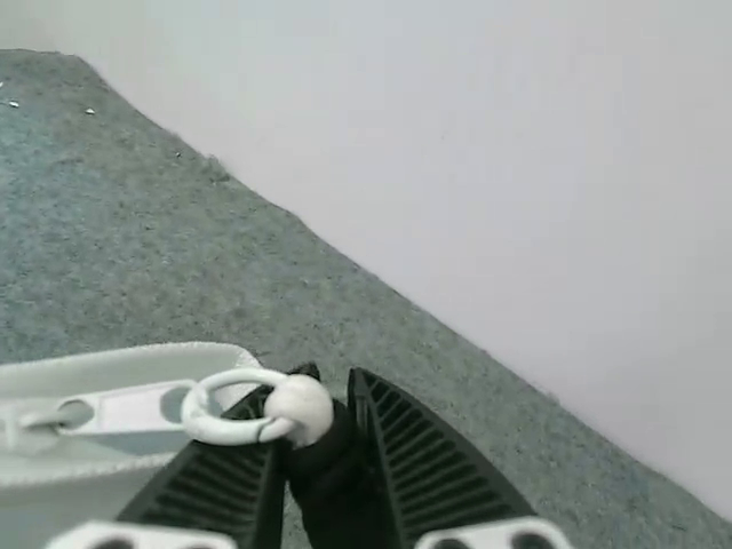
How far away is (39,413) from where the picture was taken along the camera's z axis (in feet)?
0.403

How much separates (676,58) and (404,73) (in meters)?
0.185

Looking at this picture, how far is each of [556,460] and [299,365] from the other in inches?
8.27

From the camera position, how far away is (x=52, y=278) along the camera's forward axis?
368mm

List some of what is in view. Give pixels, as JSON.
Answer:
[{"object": "pull ring", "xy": [230, 410]}]

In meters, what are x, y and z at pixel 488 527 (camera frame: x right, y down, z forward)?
(0.017, 0.038, 0.078)

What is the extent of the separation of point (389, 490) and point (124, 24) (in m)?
0.570

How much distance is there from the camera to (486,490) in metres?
0.086

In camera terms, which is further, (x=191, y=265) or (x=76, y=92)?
(x=76, y=92)

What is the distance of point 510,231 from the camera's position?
413mm

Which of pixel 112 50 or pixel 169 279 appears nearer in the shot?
pixel 169 279

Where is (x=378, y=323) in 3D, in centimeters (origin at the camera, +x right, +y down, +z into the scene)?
(0.1, 4.1, 44.1)

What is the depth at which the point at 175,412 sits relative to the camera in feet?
0.426

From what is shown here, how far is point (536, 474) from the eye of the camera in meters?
0.382

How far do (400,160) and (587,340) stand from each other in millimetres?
213

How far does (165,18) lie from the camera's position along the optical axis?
48.6cm

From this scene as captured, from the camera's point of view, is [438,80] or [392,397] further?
[438,80]

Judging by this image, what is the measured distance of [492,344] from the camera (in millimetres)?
468
